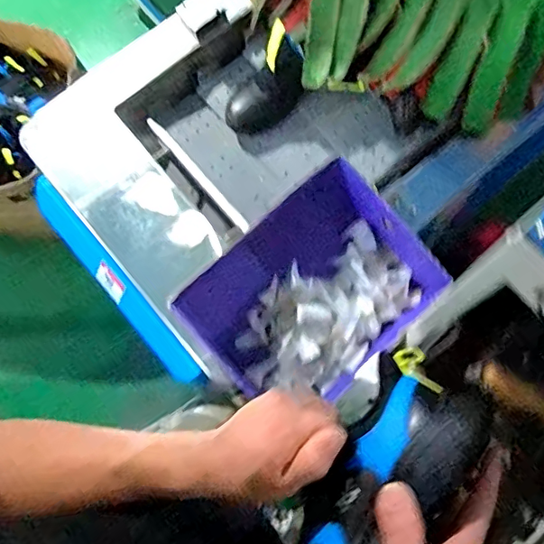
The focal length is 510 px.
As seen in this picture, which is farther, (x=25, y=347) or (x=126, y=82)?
(x=25, y=347)

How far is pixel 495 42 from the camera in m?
0.795

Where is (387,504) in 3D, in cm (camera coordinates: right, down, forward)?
(8.5, 17.1, 36.3)

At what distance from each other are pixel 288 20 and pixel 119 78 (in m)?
0.323

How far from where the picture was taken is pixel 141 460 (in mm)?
414

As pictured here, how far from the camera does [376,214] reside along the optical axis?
0.773m

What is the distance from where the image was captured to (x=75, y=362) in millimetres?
1701

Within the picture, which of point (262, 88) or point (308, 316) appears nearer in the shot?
point (308, 316)

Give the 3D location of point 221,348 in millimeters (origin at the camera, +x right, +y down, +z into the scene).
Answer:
(-76, 121, 805)

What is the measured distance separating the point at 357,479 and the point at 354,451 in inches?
0.84

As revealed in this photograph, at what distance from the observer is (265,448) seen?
378 mm

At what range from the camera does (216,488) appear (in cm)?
39.3

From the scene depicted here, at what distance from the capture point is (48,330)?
1720 millimetres

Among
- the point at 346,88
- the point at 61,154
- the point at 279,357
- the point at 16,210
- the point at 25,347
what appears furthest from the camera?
the point at 25,347

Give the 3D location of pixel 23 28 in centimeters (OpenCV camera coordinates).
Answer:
(-62.5, -61.5, 138.4)

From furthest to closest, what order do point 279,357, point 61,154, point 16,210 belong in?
point 16,210 > point 61,154 > point 279,357

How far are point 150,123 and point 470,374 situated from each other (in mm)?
700

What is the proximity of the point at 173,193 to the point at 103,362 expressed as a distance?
2.936ft

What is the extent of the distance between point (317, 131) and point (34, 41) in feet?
2.849

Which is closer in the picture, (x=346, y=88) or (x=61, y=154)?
(x=346, y=88)

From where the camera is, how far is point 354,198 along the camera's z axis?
0.765 m

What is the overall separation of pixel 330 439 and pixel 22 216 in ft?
4.577

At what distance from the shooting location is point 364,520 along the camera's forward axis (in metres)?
0.375
